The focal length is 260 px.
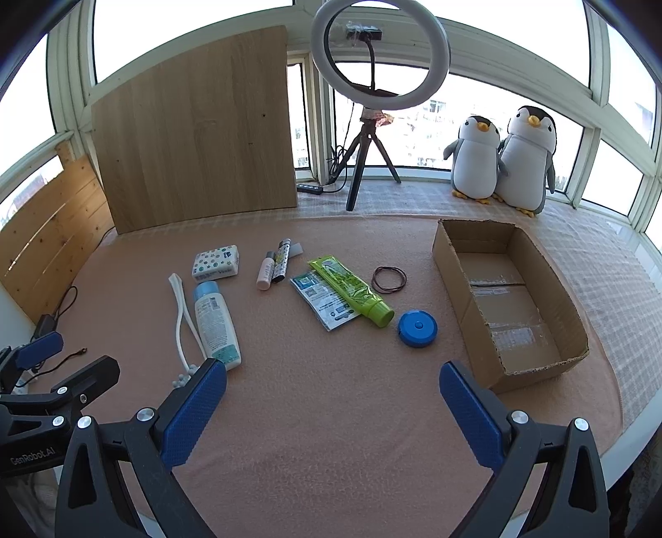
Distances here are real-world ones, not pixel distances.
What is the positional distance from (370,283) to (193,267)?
0.28 metres

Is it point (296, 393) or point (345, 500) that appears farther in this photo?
point (296, 393)

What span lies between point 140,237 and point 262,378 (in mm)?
530

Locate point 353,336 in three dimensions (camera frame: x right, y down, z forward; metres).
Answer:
(0.026, 0.060, 0.310)

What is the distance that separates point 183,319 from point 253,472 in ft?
0.80

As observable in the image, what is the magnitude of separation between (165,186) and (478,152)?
0.74m

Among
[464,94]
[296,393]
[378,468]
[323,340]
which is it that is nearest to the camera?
[378,468]

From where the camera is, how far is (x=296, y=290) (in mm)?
366

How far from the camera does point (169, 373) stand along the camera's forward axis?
0.28 metres

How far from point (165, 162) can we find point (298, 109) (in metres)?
0.34

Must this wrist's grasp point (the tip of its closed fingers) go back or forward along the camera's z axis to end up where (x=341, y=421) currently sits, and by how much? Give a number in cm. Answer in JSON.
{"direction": "forward", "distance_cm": 11.0}

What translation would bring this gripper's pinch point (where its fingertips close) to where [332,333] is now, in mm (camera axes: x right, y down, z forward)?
(0, 21, 185)

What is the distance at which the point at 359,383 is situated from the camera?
0.27 m

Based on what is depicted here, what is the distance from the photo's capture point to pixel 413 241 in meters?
0.43

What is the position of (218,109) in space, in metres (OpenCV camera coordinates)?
(-0.231, -0.362, 0.389)

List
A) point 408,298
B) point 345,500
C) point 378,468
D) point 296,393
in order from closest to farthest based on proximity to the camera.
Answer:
point 345,500 < point 378,468 < point 296,393 < point 408,298

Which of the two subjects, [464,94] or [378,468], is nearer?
[378,468]

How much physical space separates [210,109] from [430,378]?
606 millimetres

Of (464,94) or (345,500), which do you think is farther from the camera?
(464,94)

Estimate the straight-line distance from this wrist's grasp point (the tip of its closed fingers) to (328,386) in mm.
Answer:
156

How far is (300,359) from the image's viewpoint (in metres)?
0.29

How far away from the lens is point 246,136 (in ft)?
1.42

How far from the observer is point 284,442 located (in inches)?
8.86

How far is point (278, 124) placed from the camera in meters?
0.42

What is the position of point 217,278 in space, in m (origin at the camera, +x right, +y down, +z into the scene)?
(-0.185, -0.015, 0.383)

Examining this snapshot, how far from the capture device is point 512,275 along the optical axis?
356 mm

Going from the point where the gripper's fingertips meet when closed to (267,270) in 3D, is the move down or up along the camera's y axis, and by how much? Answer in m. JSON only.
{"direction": "up", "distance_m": 0.062}
